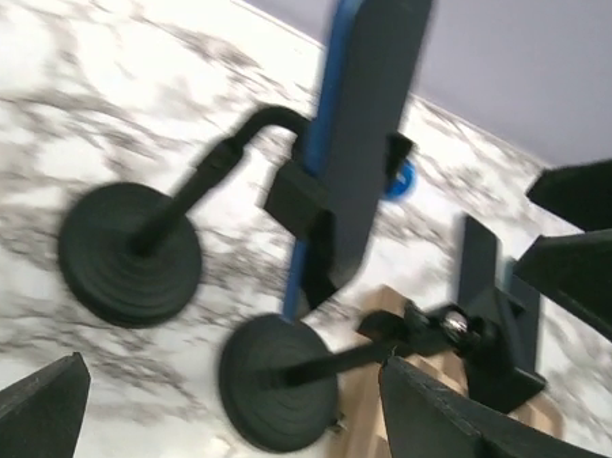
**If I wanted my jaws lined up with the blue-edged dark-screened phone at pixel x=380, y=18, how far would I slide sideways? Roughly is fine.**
Right by 5 centimeters.

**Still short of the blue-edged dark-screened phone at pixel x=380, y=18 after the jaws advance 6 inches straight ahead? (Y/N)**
N.

